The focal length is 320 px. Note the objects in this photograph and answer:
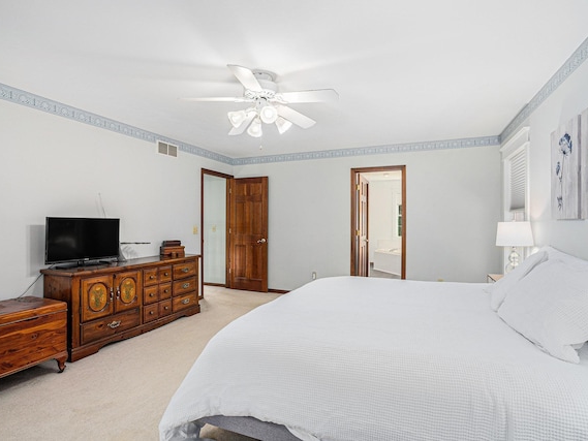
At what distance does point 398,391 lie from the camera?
126 centimetres

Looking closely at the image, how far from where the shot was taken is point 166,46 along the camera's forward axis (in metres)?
2.18

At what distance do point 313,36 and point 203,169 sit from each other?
11.8 feet

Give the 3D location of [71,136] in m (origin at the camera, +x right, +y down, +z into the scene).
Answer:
(-2.32, -0.87, 3.40)

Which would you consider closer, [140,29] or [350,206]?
[140,29]

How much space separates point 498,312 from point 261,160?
4.60 m

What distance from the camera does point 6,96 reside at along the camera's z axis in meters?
2.87

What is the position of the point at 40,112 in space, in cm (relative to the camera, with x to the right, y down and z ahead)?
(-242, -104, 313)

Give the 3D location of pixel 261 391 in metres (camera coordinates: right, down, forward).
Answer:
(-0.14, 0.76, 1.43)

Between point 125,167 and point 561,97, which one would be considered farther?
point 125,167

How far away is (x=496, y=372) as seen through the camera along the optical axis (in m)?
1.22

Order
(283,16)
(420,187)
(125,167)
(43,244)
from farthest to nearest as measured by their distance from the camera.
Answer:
(420,187)
(125,167)
(43,244)
(283,16)

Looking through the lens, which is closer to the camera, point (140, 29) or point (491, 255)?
point (140, 29)

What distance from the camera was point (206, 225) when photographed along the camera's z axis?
21.5 ft

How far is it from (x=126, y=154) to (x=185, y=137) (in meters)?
0.87

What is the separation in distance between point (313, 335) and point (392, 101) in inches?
99.1

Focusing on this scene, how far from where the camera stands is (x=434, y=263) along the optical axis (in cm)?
473

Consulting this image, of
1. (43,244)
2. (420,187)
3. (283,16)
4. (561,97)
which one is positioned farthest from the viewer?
(420,187)

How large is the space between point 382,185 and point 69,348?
7843 mm

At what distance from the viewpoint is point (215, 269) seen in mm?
6367

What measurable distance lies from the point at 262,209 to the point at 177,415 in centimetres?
436

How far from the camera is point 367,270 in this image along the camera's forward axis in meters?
6.01

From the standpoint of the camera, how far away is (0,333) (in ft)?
7.73
